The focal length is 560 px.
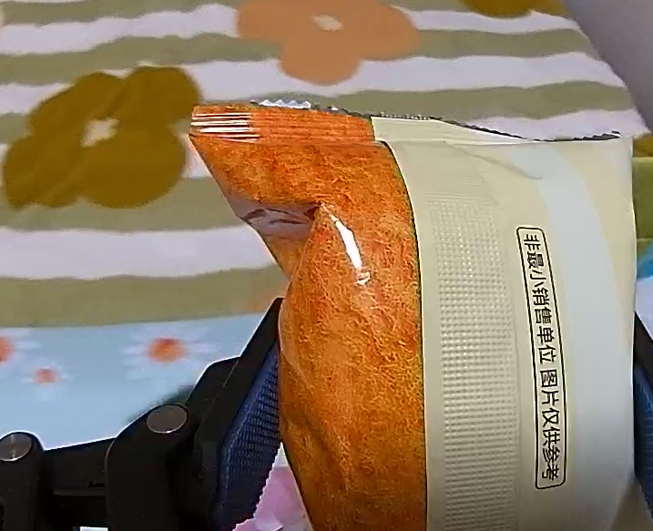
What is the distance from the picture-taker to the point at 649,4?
3.023 feet

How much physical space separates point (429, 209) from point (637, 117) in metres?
0.88

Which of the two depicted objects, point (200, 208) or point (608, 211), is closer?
point (608, 211)

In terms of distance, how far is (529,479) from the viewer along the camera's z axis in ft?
0.27

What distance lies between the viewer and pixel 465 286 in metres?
0.09

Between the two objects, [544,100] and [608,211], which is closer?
[608,211]

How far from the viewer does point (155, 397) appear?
0.35m

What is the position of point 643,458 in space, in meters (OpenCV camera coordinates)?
(0.051, 0.036, 0.081)

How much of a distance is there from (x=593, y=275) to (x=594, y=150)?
1.24 inches

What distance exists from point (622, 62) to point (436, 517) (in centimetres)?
123.6

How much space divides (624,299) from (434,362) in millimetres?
37

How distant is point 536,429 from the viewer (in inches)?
3.20

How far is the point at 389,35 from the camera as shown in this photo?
85.4cm

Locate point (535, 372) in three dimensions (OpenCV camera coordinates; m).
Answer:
(0.032, 0.017, 0.083)

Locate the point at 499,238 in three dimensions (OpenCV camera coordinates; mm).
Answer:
(28, -4, 89)

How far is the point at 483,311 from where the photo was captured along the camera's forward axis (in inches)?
3.32

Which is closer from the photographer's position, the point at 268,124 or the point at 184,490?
the point at 184,490

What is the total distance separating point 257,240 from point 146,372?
0.30 meters

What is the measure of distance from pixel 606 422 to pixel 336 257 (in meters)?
0.05

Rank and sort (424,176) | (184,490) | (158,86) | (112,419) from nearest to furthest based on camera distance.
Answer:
(184,490) < (424,176) < (112,419) < (158,86)

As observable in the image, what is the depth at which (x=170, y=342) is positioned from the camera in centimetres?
38.4

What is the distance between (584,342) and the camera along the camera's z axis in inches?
3.33

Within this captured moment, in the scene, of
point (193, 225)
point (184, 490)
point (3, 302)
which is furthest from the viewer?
point (193, 225)
